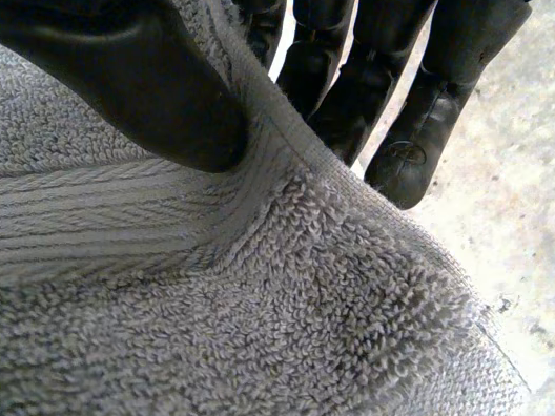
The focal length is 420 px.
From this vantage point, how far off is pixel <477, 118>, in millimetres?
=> Somewhere near 499 millimetres.
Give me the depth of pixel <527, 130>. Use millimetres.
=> The camera is 472 millimetres from pixel <527, 130>.
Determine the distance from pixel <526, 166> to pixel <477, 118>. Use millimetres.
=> approx 78 millimetres
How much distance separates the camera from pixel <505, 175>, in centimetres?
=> Looks like 48.5 centimetres.
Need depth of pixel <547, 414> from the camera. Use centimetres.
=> Around 46.8 centimetres.
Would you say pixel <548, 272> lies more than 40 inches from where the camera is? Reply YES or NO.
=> NO.
